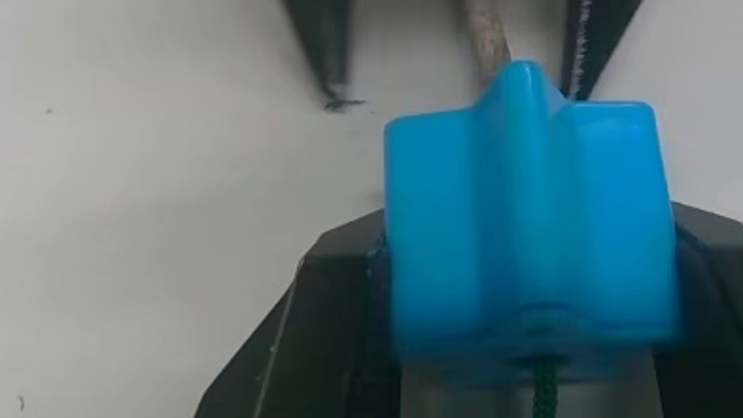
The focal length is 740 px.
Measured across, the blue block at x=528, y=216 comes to 3.0 centimeters.
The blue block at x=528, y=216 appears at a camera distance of 7.3 centimeters.
